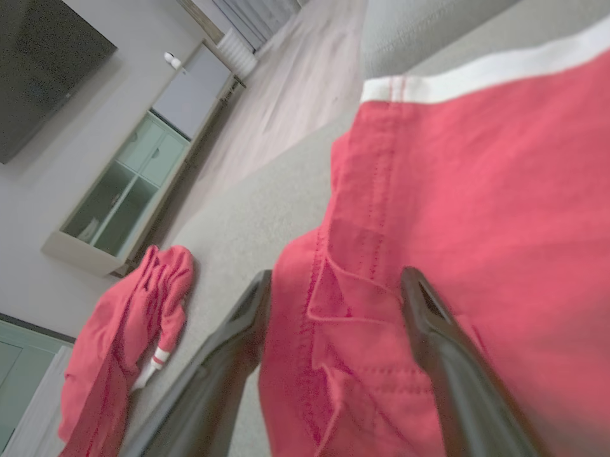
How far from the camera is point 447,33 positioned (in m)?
0.409

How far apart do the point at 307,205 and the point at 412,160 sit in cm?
13.9

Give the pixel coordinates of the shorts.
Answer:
[531, 222]

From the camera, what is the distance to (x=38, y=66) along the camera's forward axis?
206.7cm

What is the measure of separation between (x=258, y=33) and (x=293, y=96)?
2382 mm

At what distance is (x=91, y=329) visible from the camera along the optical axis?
0.302 meters

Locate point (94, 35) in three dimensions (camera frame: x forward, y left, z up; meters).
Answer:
(2.391, 1.478, 1.365)

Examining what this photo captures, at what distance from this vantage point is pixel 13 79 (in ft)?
6.401

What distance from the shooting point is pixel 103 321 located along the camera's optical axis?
307 mm

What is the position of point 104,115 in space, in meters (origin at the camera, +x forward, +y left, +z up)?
(2.371, 1.404, 0.794)

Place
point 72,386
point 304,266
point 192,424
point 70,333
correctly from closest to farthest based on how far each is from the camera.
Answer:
point 192,424
point 304,266
point 72,386
point 70,333

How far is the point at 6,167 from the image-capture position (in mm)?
1870

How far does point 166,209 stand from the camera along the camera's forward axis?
8.362ft

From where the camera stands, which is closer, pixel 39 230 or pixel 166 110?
pixel 39 230

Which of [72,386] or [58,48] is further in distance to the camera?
[58,48]

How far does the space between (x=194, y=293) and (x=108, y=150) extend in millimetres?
2427

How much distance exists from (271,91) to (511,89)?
7.695 ft

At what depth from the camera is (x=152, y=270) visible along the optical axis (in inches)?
13.73
